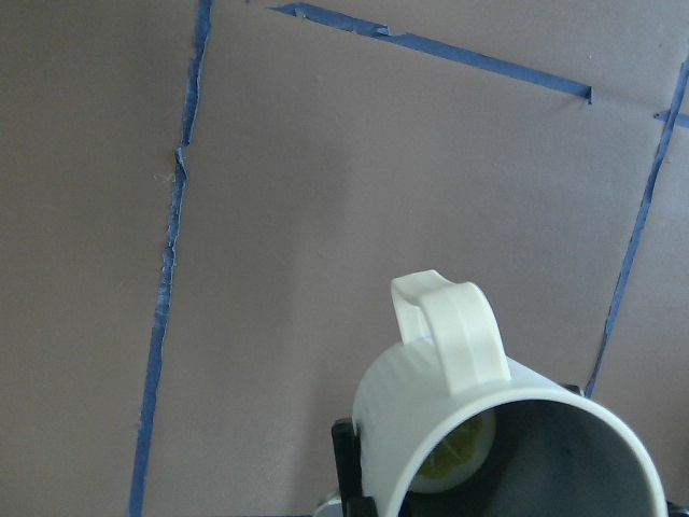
- How far off is the point at (x=334, y=231) from whoever took this picture? Answer in millimeters.
- 378 mm.
- Depth of the point at (x=254, y=55) from the viewer? Answer in millimeters.
- 335 mm.
- Say the depth of the point at (x=117, y=232). Answer in millimeters.
- 338 mm.
- Which is further off, the point at (x=384, y=486) or the point at (x=163, y=478)?
- The point at (x=163, y=478).
- What's the camera depth reading for the point at (x=36, y=51)? Answer in millimeters.
- 302 mm.
- Is the point at (x=338, y=100) more than 800 mm from where the picture was taken?
- No.
